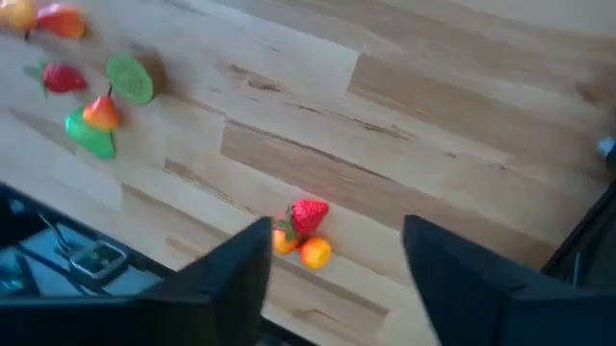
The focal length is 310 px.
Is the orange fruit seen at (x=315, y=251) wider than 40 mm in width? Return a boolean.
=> False
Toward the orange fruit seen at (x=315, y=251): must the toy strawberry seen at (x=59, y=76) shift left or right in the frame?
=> Right.
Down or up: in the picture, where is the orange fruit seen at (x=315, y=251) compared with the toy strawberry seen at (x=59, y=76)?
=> Down.
